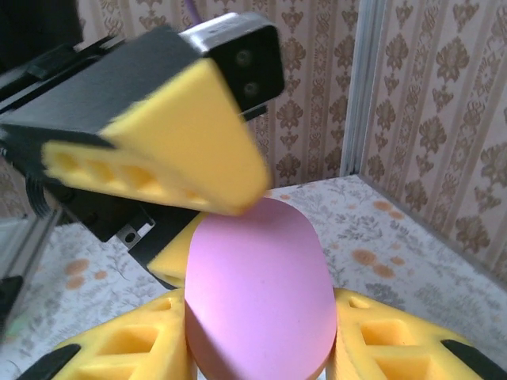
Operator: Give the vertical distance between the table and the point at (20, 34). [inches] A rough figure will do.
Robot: 14 inches
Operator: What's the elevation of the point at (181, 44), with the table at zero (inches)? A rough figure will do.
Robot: 14 inches
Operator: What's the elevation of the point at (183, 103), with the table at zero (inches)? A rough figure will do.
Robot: 14 inches
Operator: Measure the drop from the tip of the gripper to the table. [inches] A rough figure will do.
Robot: 12 inches
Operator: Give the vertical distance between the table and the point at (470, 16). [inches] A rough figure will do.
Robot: 14 inches
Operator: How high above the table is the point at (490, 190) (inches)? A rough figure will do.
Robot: 4 inches
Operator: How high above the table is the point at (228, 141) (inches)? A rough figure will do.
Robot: 14 inches
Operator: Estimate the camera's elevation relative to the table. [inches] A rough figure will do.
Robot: 15 inches
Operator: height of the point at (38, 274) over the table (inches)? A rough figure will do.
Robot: 0 inches
